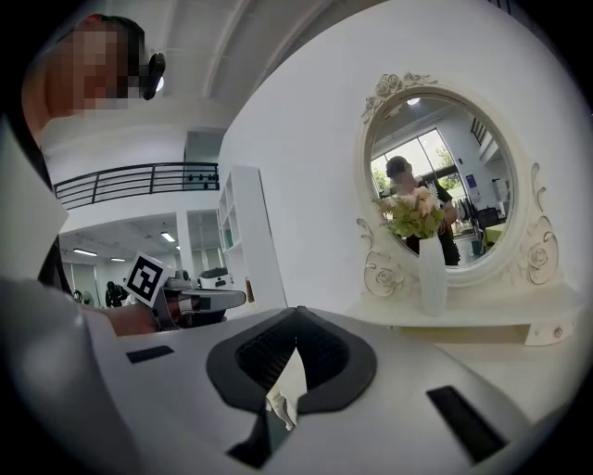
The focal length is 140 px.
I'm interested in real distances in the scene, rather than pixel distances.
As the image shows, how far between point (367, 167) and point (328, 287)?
0.585 meters

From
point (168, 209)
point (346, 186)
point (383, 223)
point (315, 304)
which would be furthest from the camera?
point (168, 209)

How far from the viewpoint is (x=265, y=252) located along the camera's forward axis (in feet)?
3.456

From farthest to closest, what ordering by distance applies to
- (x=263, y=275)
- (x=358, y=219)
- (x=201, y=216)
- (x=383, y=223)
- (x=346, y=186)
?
(x=201, y=216)
(x=263, y=275)
(x=346, y=186)
(x=358, y=219)
(x=383, y=223)

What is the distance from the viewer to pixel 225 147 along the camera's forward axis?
2206mm

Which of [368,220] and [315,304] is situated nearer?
[368,220]

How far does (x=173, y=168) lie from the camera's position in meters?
2.484

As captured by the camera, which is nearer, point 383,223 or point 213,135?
point 383,223

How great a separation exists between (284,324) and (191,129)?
503.7 centimetres

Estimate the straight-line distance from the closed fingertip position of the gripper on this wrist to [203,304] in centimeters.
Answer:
15.2

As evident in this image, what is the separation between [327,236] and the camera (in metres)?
0.674

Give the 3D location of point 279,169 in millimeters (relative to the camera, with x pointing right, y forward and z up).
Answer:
(-123, 917, 482)

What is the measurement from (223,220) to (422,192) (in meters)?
1.671

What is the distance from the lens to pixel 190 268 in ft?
7.230

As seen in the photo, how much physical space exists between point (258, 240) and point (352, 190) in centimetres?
75.4

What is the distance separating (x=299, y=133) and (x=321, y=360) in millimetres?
941

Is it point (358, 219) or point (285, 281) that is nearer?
point (358, 219)

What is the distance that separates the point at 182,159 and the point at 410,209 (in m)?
4.465

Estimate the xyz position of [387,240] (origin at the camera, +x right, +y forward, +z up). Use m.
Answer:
(0.297, 0.410, -0.009)

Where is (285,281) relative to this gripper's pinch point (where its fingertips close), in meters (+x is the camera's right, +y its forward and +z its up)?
(-0.078, 0.937, -0.281)

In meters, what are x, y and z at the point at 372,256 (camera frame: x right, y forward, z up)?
(0.274, 0.466, -0.067)

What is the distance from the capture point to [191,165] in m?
2.754

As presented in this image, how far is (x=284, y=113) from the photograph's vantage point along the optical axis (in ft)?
2.559

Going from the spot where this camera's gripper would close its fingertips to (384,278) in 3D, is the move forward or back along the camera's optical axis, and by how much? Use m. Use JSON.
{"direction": "forward", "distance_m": 0.313}

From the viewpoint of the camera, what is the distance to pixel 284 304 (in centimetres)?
107.0

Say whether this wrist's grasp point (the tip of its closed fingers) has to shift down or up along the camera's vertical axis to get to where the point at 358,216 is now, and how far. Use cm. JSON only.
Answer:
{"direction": "up", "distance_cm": 13.2}

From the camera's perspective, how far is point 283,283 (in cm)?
107.4
